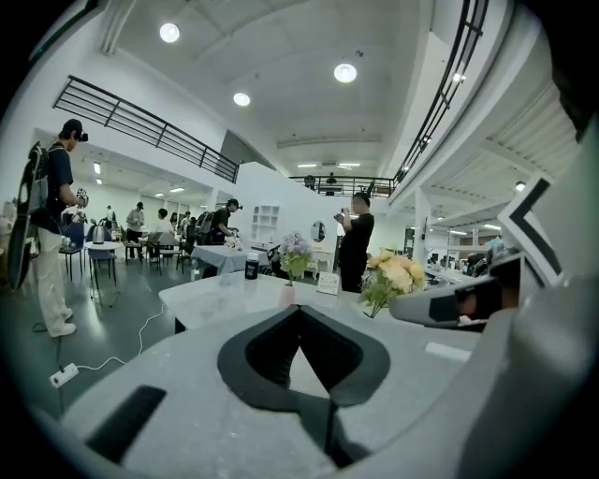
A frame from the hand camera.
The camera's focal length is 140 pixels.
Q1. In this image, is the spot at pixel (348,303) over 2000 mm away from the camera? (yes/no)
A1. No

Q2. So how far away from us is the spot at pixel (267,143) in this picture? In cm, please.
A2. Looks like 623 cm.

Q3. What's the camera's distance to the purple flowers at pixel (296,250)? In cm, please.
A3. Looks like 48 cm.

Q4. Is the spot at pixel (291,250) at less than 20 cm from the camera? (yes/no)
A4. No

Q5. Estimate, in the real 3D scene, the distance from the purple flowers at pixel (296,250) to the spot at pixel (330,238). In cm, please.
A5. Just about 349 cm.

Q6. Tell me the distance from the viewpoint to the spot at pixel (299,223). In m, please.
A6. The depth is 4.08 m.

